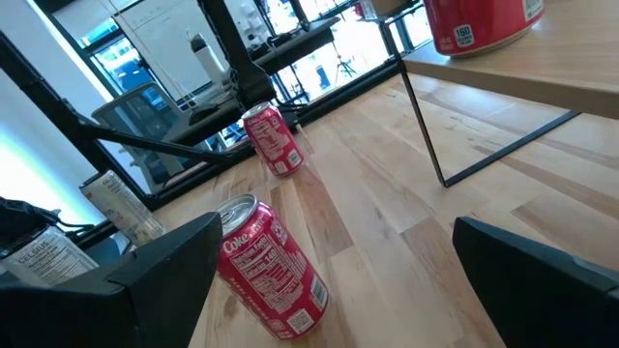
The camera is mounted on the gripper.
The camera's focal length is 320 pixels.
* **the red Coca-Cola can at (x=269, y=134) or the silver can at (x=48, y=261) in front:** silver can
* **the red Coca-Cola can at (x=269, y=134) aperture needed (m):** 0.06
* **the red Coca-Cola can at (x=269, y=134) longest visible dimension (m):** 0.13
